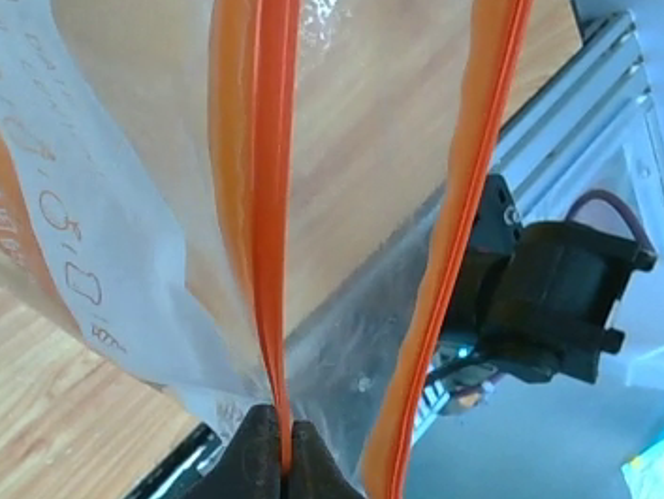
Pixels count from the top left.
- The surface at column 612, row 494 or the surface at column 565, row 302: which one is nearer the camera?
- Comparing the surface at column 612, row 494 and the surface at column 565, row 302, the smaller distance from the camera belongs to the surface at column 565, row 302.
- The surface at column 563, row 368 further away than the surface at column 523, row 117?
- No
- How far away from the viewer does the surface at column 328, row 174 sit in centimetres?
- From the lens, the surface at column 328, row 174 is about 46.1 centimeters away.
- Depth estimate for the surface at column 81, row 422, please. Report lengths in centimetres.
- Looking through the camera, the surface at column 81, row 422 is about 36.7 centimeters away.
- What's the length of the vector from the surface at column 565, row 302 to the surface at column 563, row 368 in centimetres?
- Going straight from the surface at column 565, row 302 to the surface at column 563, row 368 covers 3.9 centimeters.
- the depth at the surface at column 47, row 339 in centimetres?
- The camera is separated from the surface at column 47, row 339 by 35.3 centimeters.
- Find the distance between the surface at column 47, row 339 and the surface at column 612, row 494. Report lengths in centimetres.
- The real-world distance between the surface at column 47, row 339 and the surface at column 612, row 494 is approximately 59.0 centimeters.
